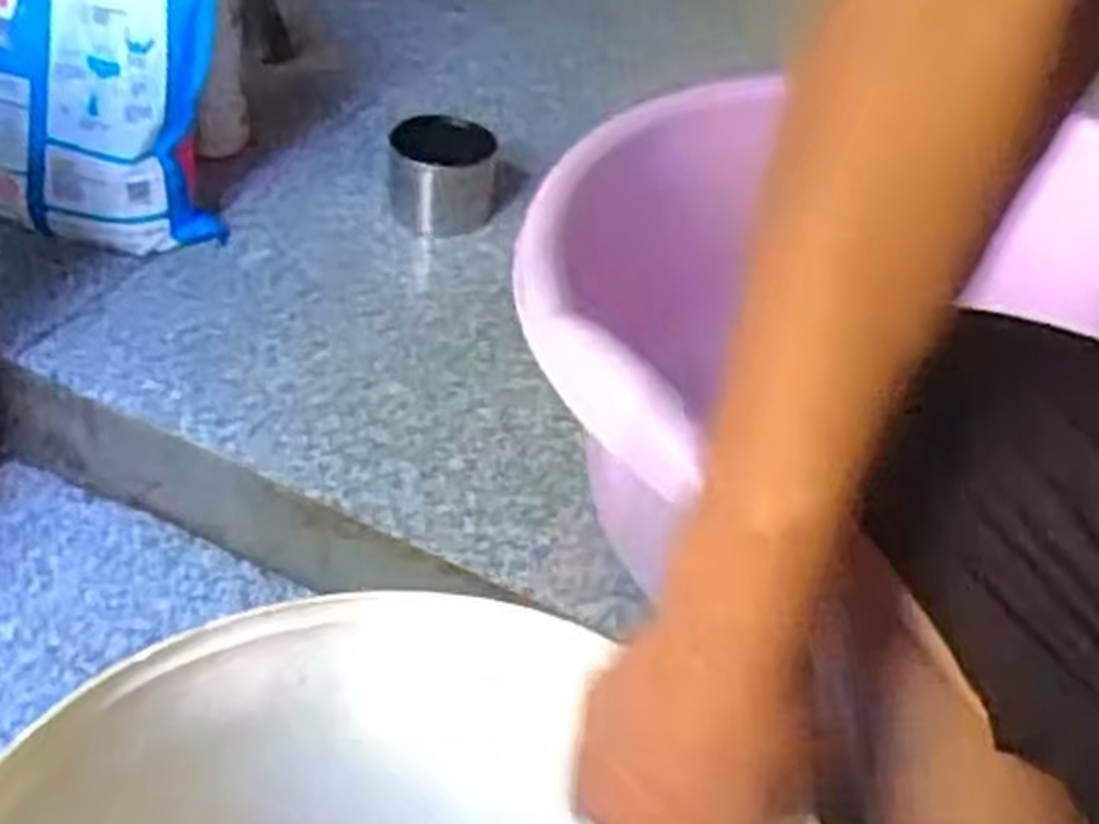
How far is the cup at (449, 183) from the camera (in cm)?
114.2
